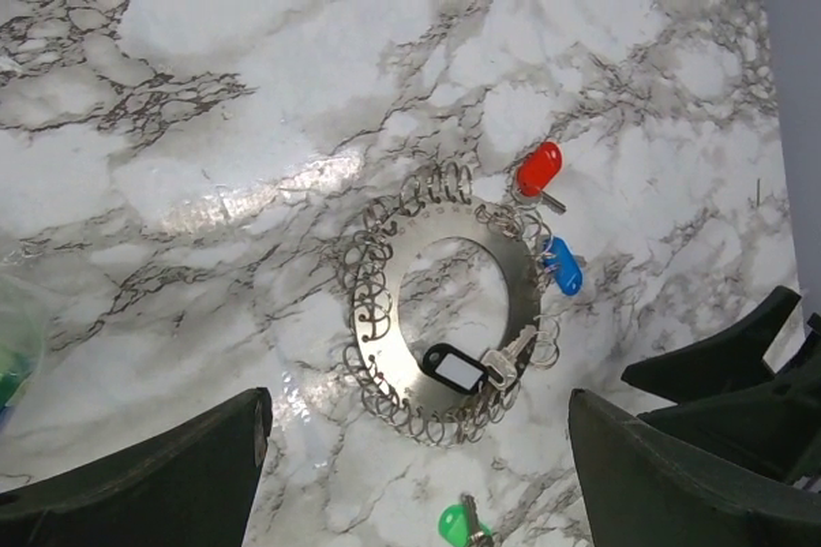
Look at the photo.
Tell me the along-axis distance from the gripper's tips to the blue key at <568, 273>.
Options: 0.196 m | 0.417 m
0.196 m
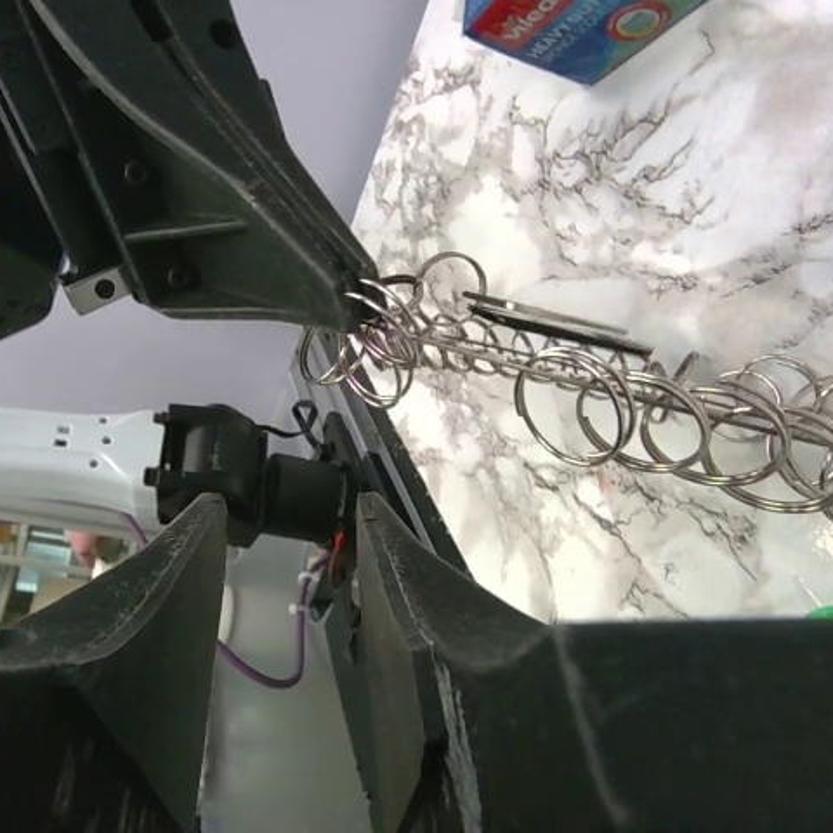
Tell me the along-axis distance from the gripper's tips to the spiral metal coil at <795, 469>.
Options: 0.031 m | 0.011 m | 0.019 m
0.031 m
